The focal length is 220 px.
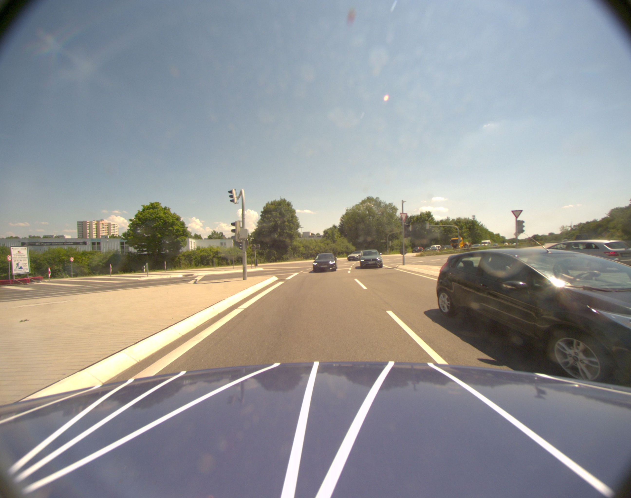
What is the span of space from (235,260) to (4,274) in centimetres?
2950

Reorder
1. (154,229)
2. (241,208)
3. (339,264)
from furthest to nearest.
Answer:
(154,229)
(339,264)
(241,208)

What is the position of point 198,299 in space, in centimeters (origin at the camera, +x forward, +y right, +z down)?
(790, -420, 170)

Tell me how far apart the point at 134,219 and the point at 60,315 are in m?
35.8

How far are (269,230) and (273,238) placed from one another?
99.7 inches

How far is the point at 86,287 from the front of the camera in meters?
17.3

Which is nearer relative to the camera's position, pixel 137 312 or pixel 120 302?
pixel 137 312

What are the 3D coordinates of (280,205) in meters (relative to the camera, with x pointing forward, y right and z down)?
(47.36, -7.79, -9.91)

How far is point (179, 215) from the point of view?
39.8 m

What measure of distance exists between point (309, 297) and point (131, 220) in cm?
4008

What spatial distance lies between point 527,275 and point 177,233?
1687 inches

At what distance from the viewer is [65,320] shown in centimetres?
608

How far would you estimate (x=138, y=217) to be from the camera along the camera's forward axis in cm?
3625

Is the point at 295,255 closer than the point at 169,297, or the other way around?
the point at 169,297

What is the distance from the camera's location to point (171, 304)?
284 inches

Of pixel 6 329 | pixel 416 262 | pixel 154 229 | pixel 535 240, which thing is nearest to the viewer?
pixel 6 329

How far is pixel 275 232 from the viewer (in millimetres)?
45673

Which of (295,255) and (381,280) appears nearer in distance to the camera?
(381,280)

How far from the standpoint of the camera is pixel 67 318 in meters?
6.28

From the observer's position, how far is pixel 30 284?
21.0m

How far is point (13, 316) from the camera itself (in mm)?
6985

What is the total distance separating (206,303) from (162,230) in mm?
35496

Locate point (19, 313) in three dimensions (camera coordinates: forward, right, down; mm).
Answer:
(7460, -10000, 2094)
